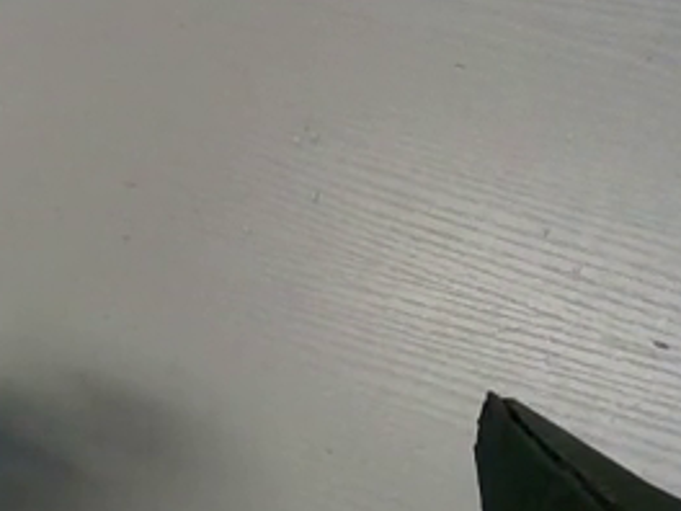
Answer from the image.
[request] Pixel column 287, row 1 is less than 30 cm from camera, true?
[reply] No.
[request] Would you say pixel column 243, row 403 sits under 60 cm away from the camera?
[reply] Yes.
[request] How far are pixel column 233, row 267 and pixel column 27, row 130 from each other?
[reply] Approx. 11.8 cm.
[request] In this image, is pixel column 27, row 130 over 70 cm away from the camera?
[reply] No.
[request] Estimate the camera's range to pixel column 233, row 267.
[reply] Approx. 36.8 cm.
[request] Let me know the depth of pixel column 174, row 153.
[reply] Approx. 39.0 cm.
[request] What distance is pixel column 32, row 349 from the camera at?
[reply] Approx. 38.4 cm.
